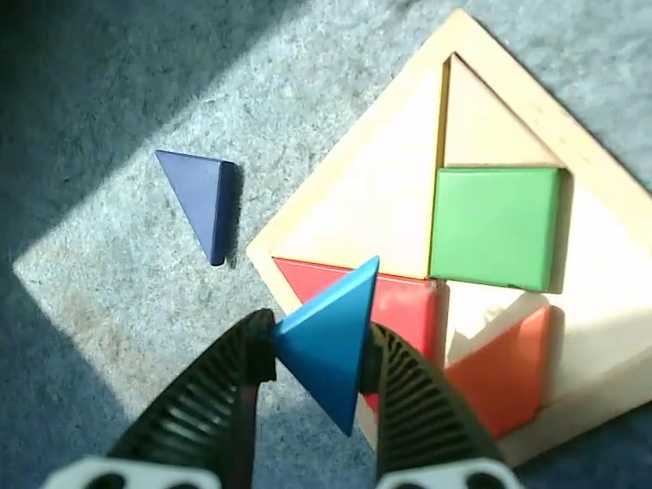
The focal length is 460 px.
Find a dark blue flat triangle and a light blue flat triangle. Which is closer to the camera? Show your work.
Dark blue flat triangle: at (199, 199), depth ≈ 20.8 cm
Light blue flat triangle: at (331, 326), depth ≈ 11.1 cm
Depths: 11.1 < 20.8
Answer: light blue flat triangle
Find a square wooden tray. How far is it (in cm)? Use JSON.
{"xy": [367, 195], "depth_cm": 16.2}
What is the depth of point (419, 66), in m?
0.15
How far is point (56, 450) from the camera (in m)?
0.32
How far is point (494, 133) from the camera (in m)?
0.14
